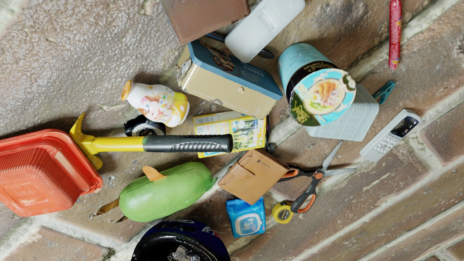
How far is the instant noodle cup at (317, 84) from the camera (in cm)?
55.8
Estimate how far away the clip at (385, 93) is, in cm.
68.3
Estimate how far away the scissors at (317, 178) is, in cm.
80.4
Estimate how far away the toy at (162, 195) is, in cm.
69.2
